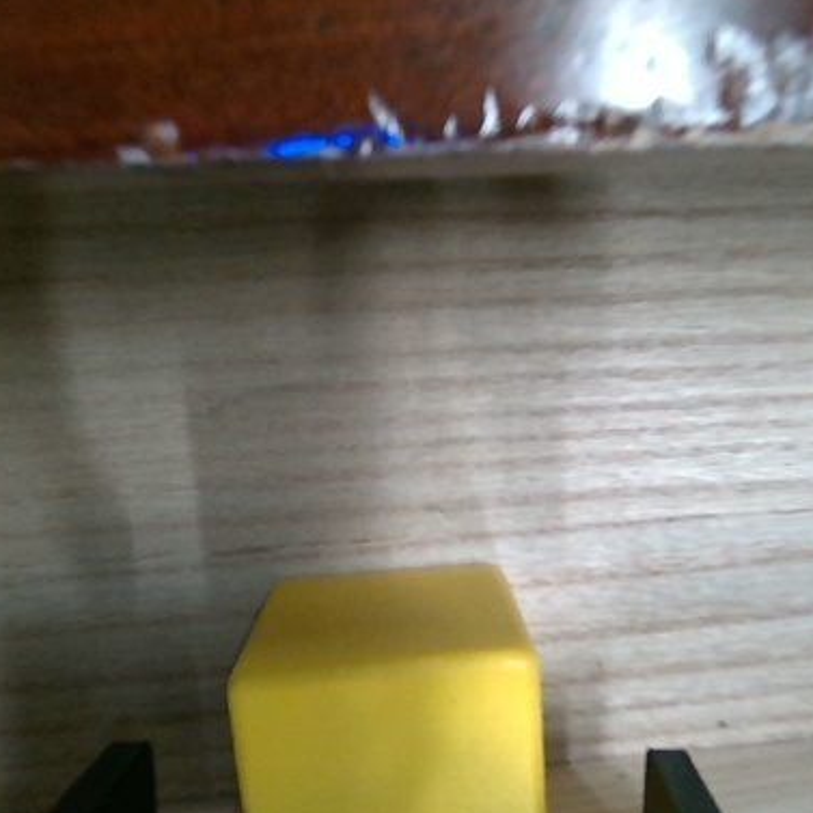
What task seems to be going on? The gripper seems to be picking up or placing a block on a wooden surface.
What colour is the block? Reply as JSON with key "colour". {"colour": "yellow"}
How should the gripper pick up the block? Close the jaws on opposite sides.
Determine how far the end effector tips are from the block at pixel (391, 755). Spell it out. three centimetres
